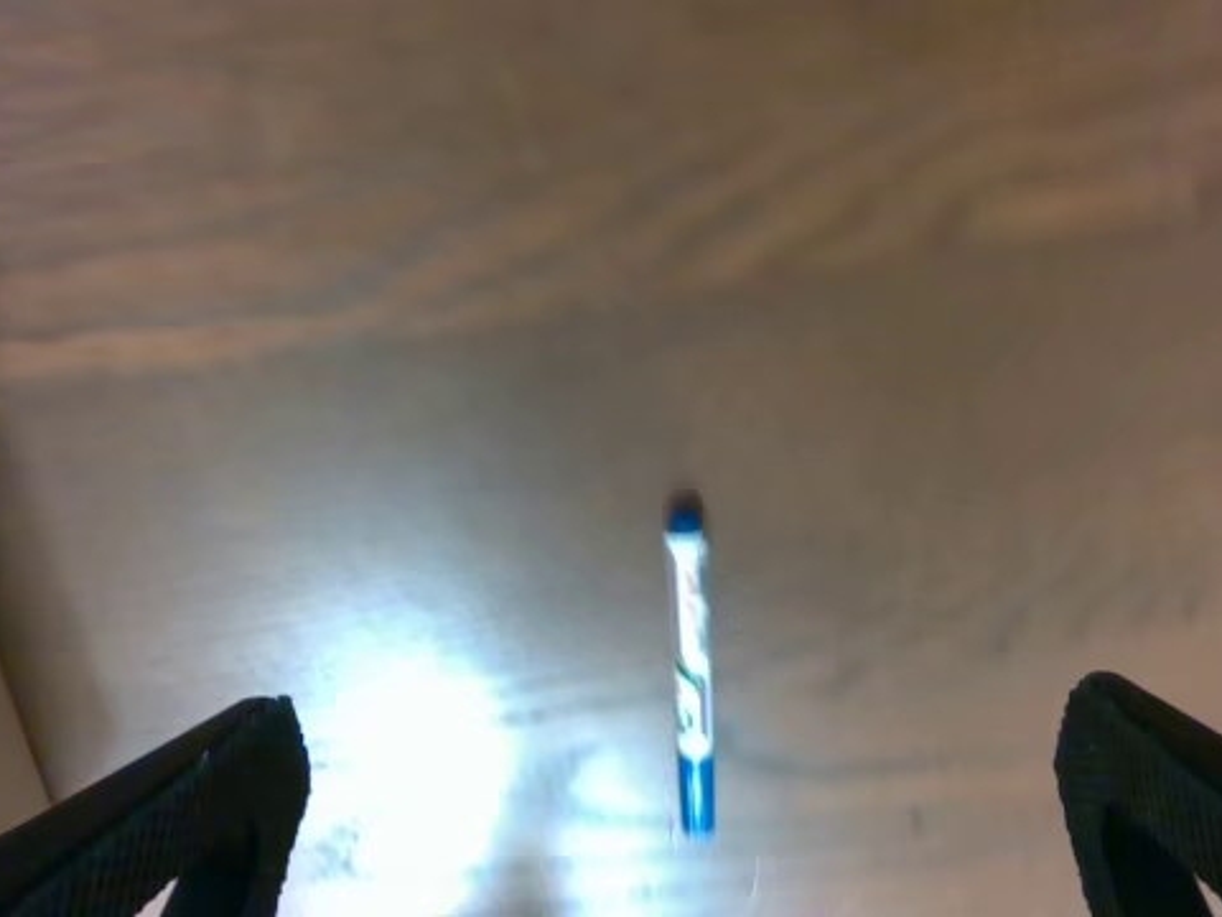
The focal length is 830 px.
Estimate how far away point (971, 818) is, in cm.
37.3
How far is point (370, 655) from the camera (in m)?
0.334
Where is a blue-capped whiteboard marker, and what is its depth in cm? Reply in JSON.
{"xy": [688, 533], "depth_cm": 32.3}
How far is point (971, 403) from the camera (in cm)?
33.7
